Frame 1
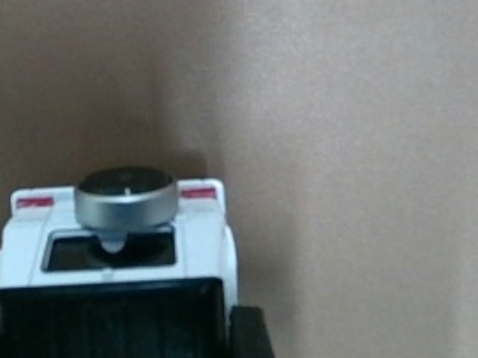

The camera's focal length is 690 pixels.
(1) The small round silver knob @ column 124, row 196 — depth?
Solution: 5.7 inches
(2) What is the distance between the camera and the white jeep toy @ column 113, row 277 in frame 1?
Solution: 5.3 inches
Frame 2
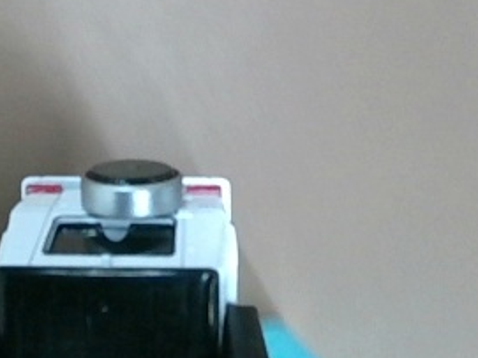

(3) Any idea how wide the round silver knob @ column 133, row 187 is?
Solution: 0.9 inches
